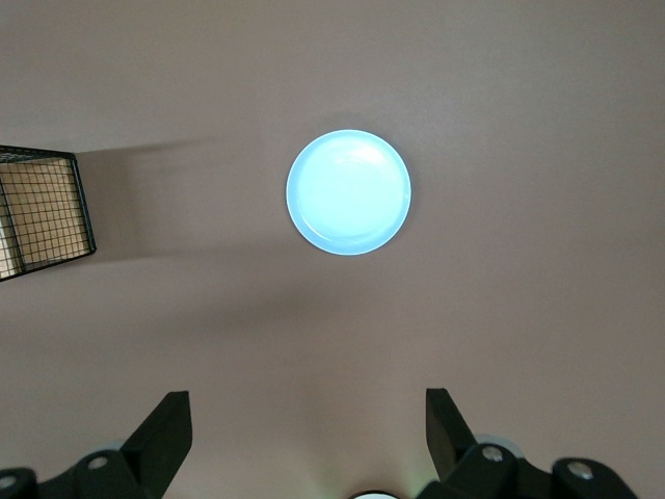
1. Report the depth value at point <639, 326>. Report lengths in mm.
The camera is 630mm from point <639, 326>.
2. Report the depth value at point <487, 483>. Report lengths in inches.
Close to 3.7in.
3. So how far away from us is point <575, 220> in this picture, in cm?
Depth: 60.2cm.
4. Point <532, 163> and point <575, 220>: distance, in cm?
Estimated: 11.0cm.
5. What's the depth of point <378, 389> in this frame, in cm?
66.8cm.
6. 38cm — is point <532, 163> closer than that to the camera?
no
